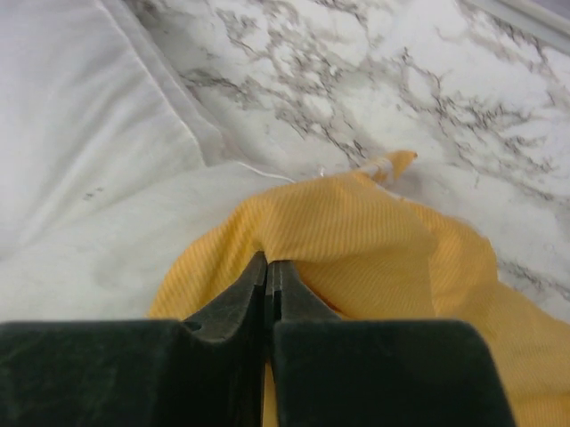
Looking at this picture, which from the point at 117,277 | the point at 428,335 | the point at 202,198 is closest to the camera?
the point at 428,335

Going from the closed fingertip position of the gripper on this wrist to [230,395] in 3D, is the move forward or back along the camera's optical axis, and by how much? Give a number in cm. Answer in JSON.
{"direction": "back", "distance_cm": 9.1}

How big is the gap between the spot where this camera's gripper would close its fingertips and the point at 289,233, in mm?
14

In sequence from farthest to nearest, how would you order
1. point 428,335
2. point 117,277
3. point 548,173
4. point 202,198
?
point 548,173
point 202,198
point 117,277
point 428,335

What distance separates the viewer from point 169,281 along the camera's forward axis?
14.5cm

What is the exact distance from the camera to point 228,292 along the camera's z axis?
98 millimetres

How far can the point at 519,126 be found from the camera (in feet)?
1.139

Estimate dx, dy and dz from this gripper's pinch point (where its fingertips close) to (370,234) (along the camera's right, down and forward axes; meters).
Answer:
(0.046, -0.009, 0.014)

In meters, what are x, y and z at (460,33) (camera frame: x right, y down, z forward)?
(0.190, -0.199, 0.379)

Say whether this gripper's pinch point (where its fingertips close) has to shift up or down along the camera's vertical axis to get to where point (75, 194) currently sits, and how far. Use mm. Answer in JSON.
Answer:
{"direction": "up", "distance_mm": 30}

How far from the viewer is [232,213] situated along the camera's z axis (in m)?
0.162

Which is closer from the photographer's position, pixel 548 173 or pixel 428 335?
pixel 428 335

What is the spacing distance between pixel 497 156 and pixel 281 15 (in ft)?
1.003

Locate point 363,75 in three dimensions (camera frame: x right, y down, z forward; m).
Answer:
(0.088, -0.160, 0.399)

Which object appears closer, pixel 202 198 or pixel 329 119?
pixel 202 198

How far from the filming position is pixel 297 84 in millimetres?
419

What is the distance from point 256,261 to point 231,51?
40.2 centimetres

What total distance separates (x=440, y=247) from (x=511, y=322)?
0.061m

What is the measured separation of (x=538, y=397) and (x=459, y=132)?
257mm

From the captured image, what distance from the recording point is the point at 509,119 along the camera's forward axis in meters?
0.350

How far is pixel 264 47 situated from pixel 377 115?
0.172 meters

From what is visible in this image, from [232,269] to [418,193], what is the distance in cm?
26.7

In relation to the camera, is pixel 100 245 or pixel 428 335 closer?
pixel 428 335

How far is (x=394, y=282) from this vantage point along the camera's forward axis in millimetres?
175

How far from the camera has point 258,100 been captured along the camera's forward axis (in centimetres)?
42.9

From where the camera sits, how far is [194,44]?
469 mm

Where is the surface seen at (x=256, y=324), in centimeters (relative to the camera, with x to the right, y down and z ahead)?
(-0.7, 2.4, 7.8)
